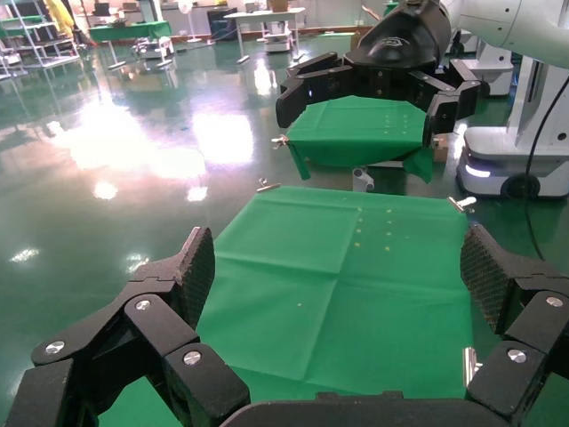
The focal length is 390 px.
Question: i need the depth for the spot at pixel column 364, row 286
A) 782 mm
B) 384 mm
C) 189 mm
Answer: A)

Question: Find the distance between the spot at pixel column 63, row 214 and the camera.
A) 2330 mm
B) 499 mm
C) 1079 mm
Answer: A)

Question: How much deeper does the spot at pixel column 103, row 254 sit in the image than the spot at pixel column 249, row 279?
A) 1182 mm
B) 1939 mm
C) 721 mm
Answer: A)

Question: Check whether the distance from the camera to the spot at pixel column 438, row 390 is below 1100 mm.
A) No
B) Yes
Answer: B)

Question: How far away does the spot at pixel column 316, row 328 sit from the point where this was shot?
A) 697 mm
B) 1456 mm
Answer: A)

